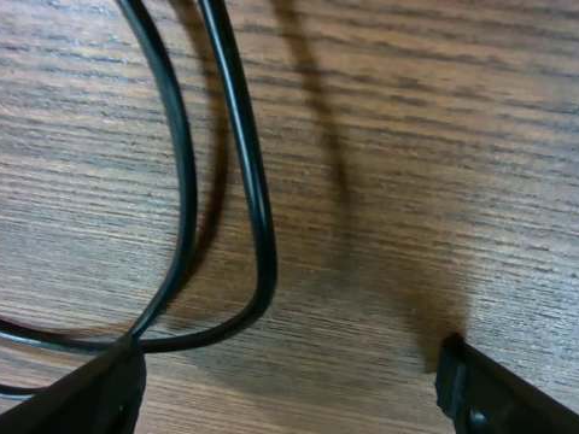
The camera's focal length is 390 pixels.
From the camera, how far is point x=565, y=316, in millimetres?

84 millimetres

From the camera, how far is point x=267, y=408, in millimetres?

114 millimetres

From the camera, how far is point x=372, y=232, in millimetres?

81 millimetres

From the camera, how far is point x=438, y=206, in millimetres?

76 millimetres

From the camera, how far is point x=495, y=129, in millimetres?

68 millimetres

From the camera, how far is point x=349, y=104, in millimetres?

70 millimetres

